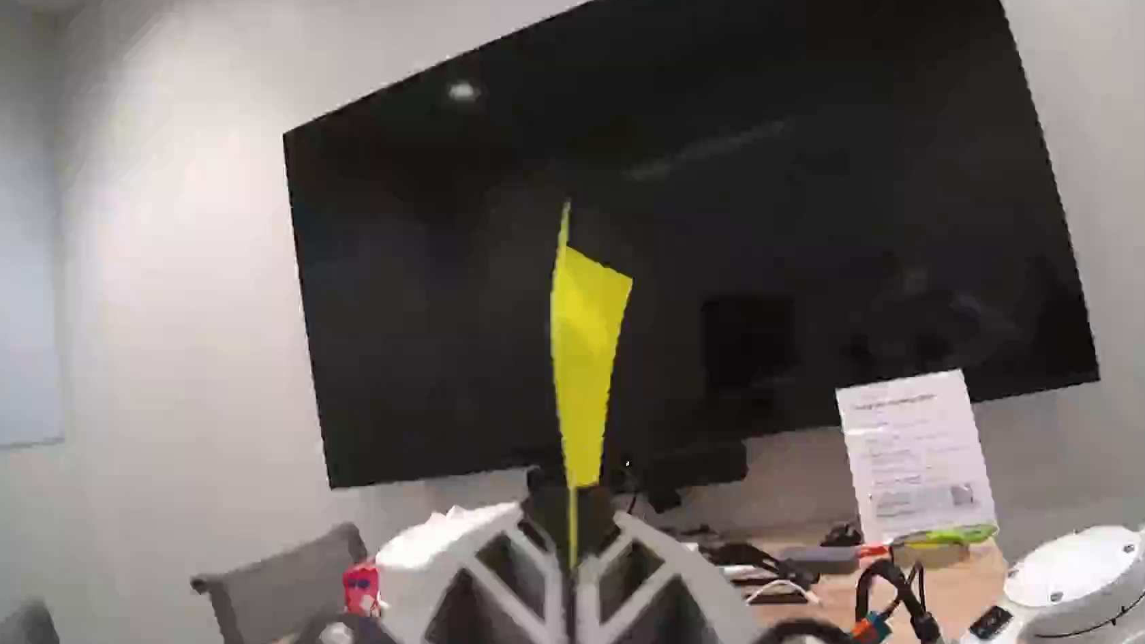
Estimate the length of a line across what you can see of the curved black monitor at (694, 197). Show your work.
True span ≈ 164.4 cm
Endpoints: (301, 280), (1038, 125)
Span in the image = √((1038 − 301)² + (280 − 125)²) = 753 px
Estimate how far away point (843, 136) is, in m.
1.18
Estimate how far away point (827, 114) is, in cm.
119.3
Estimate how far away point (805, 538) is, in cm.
122.9
